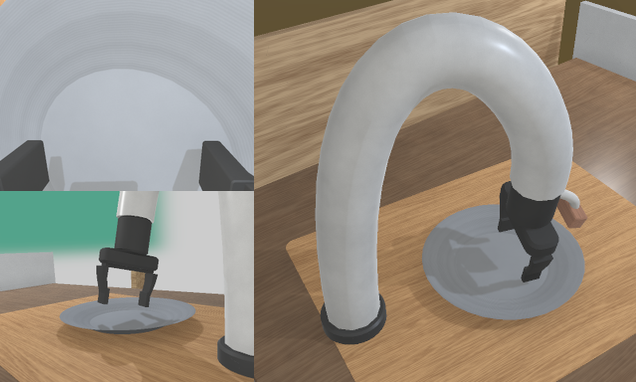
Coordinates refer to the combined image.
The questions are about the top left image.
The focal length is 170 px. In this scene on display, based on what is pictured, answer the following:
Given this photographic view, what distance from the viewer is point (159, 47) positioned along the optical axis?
0.09 m

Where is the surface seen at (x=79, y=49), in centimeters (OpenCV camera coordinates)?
(-2.8, -2.8, 10.4)

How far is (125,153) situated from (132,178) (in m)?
0.02

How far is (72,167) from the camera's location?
135mm

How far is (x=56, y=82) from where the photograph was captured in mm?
118

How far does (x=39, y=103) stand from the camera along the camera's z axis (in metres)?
0.13

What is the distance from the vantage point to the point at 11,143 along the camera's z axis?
137mm

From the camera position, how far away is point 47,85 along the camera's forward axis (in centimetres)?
12.0

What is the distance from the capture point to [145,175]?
0.12m

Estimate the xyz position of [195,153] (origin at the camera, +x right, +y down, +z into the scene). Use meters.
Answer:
(0.043, 0.036, 0.103)

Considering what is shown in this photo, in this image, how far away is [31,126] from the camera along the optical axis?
133 mm

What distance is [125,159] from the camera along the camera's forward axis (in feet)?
0.39

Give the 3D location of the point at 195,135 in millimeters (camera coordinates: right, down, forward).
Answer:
(42, 24, 101)
